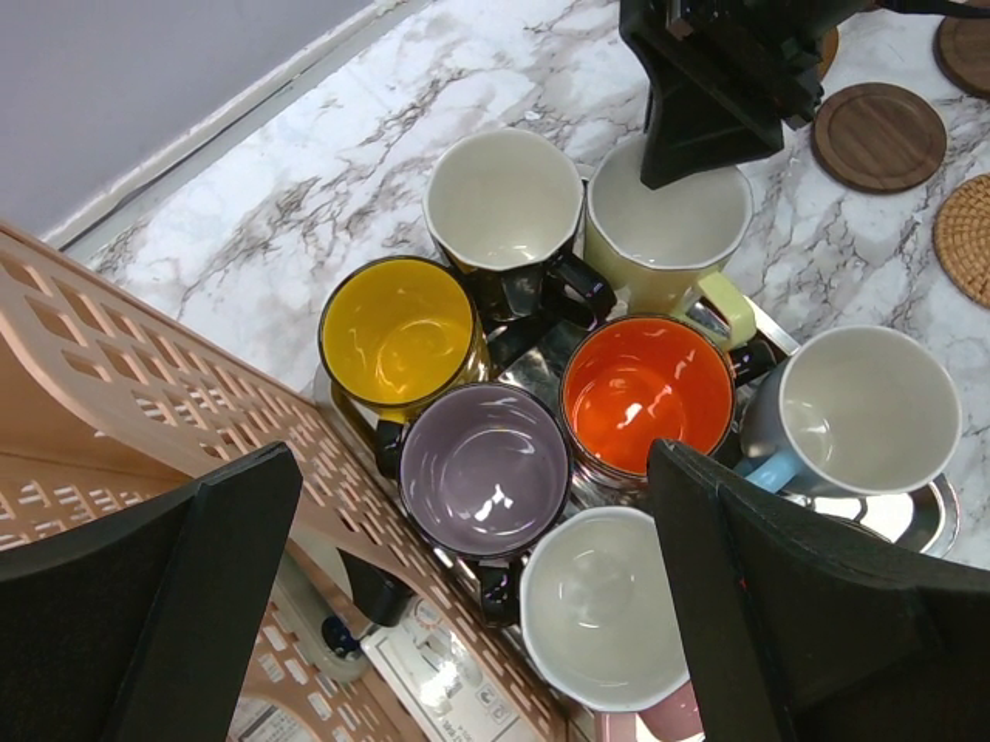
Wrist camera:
Input: Let me know the depth of the dark wooden coaster at (877, 138).
A) 77.2cm
B) 42.4cm
C) 140.8cm
Output: B
Input: How wide is the dark wooden coaster at (877, 138) where the fingers would close on it?
A) 16.2cm
B) 9.0cm
Output: B
Input: need distance the woven coaster at (964, 215) to the dark wooden coaster at (877, 138)
A) 15.3cm
B) 7.8cm
Output: B
